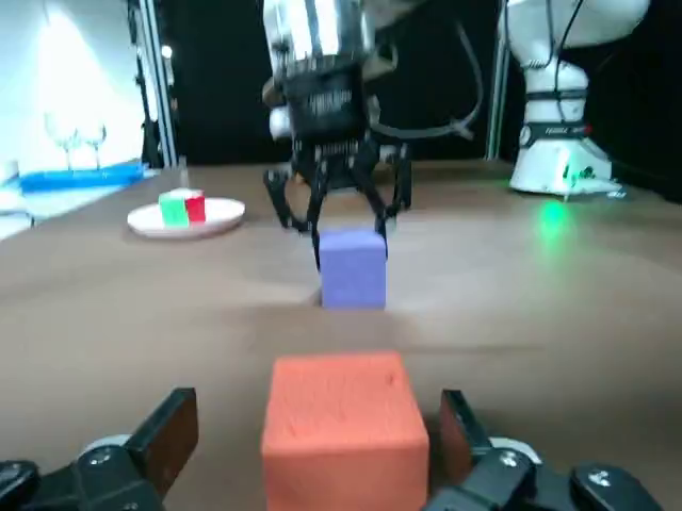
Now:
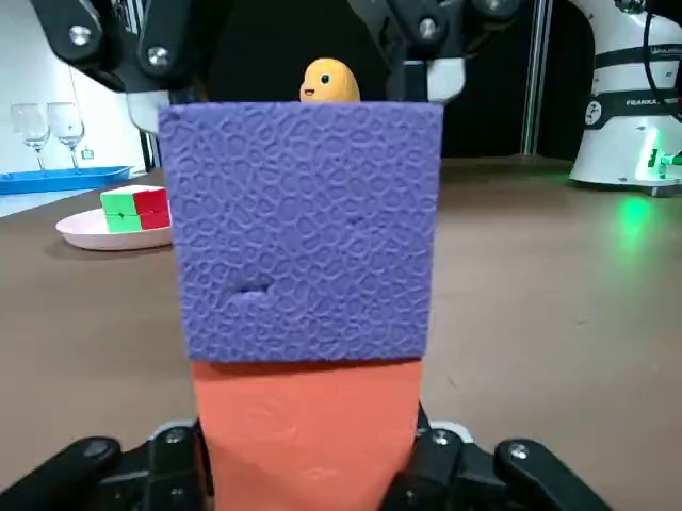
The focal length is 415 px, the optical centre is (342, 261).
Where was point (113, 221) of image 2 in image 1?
[168, 217]
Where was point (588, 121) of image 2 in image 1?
[521, 142]
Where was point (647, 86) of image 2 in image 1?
[558, 119]
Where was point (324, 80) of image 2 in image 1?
hidden
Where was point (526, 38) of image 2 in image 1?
[490, 59]
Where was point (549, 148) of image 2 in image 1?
[508, 153]
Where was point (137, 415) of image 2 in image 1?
[234, 318]
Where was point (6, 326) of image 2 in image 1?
[135, 282]
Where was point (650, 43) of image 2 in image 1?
[559, 87]
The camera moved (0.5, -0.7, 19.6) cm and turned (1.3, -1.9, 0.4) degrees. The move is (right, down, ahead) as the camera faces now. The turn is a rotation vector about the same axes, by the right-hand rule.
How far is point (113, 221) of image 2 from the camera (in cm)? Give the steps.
In image 1: (168, 217)
Lens distortion: small
Without the rotation = (168, 217) rotated by (-1.3, 1.9, -0.4) degrees = (184, 228)
Disparity in x = 184 - 113 = 71 px
Pixels from centre = 184 - 342 = -158 px
Depth = (focal length * move right - pixels from centre * move ahead) / disparity = (415 * 0.5 - (-158) * 19.6) / 71 = (207.5 - (-3096.8)) / 71 = 3304.3 / 71 = 46.5 cm
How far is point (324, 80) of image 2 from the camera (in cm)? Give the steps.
In image 1: hidden, so can't triangulate
Depth by eye: about 77.1 cm
